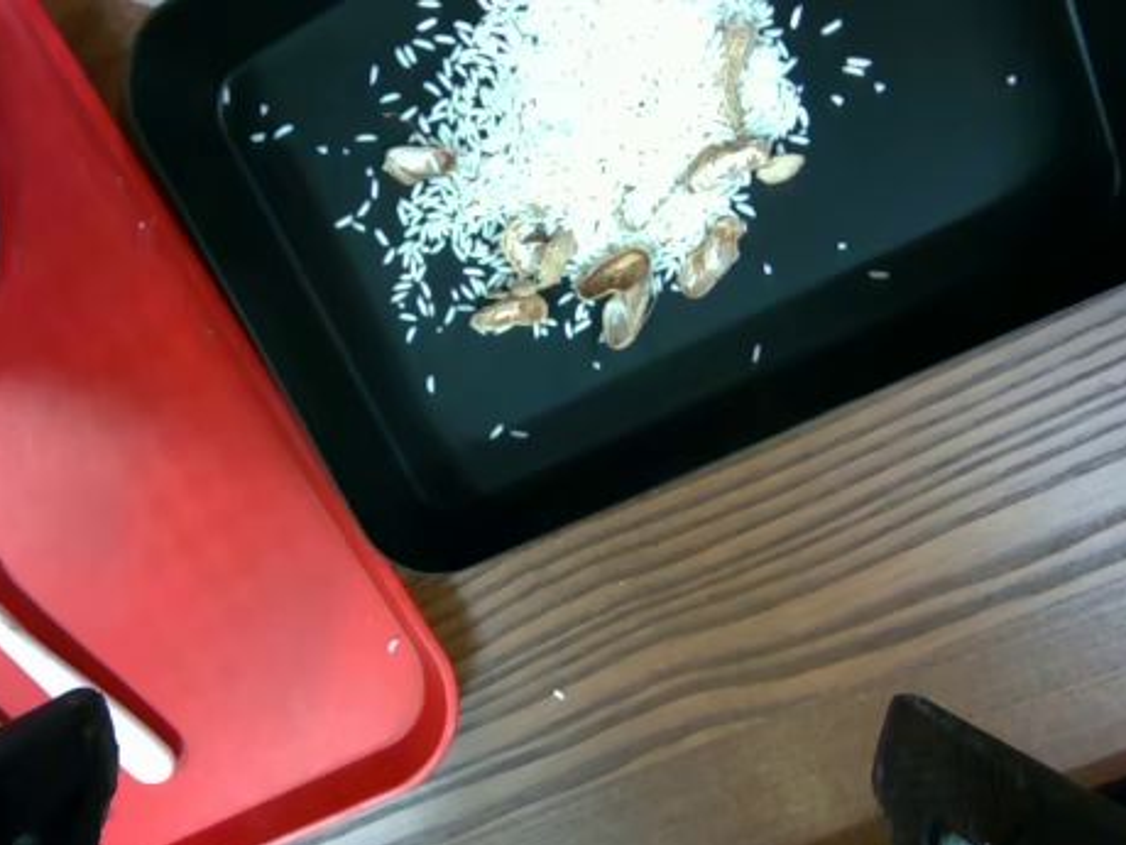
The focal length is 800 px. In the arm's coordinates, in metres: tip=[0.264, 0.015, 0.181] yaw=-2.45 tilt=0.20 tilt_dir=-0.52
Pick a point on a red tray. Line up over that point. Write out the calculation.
Red tray: at (106, 444)
Spot straight below the gripper: (535, 407)
Offset right in the picture ~ -0.162 m
Offset up in the picture ~ -0.018 m
Picture right, in the arm's axes = (cos(yaw), sin(yaw)) = (cos(-2.45), sin(-2.45)) = (-0.770, -0.638)
Picture up, in the arm's axes = (-sin(yaw), cos(yaw)) = (0.638, -0.770)
Move = offset right * picture right + offset up * picture up = -0.162 * (-0.770, -0.638) + (-0.018) * (0.638, -0.770) = (0.113, 0.117) m
Target = tip + move = (0.264, 0.015) + (0.113, 0.117) = (0.377, 0.132) m
Distance to move = sqrt(0.113**2 + 0.117**2) = 0.163 m
Lined up before the move (within 0.02 m)? 0.163 >= 0.02, so no
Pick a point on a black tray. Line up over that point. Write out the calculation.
Black tray: at (1021, 192)
Spot straight below the gripper: (535, 407)
Offset right in the picture ~ 0.151 m
Offset up in the picture ~ 0.073 m
Picture right, in the arm's axes = (cos(yaw), sin(yaw)) = (cos(-2.45), sin(-2.45)) = (-0.770, -0.638)
Picture up, in the arm's axes = (-sin(yaw), cos(yaw)) = (0.638, -0.770)
Move = offset right * picture right + offset up * picture up = 0.151 * (-0.770, -0.638) + 0.073 * (0.638, -0.770) = (-0.070, -0.153) m
Target = tip + move = (0.264, 0.015) + (-0.070, -0.153) = (0.194, -0.138) m
Distance to move = sqrt((-0.070)**2 + (-0.153)**2) = 0.168 m
Lined up before the move (within 0.02 m)? 0.168 >= 0.02, so no
